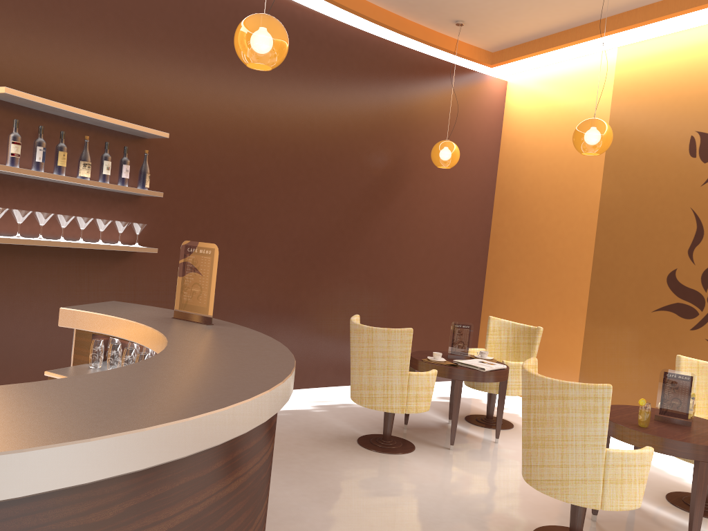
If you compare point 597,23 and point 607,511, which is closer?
point 607,511

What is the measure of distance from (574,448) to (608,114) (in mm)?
4182

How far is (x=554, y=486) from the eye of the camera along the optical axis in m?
3.28

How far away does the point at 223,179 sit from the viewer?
5349 millimetres

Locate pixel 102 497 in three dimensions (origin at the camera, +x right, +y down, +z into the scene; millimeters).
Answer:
(-575, 530, 1402)

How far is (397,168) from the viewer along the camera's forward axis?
671 cm

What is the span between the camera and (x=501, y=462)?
487 cm

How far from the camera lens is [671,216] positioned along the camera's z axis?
5577 mm

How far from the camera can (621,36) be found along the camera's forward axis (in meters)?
5.92

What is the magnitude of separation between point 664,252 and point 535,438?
10.1 ft

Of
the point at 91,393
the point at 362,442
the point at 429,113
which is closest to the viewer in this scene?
the point at 91,393

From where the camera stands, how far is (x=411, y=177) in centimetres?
683

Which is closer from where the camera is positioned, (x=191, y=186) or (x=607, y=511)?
(x=607, y=511)

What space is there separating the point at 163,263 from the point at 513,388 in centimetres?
334

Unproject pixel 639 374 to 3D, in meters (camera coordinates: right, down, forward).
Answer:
(2.66, 1.02, 5.73)

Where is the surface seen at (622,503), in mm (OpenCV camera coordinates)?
(1400, 1241, 3196)

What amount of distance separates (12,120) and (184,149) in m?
1.40

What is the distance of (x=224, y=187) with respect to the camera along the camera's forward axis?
536cm

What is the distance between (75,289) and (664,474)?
482cm

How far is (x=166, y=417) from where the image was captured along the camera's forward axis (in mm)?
1512

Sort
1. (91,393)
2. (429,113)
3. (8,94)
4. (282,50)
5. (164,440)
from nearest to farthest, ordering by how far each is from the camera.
(164,440) → (91,393) → (282,50) → (8,94) → (429,113)

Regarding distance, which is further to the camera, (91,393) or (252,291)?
(252,291)

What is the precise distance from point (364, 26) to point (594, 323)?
3854 millimetres
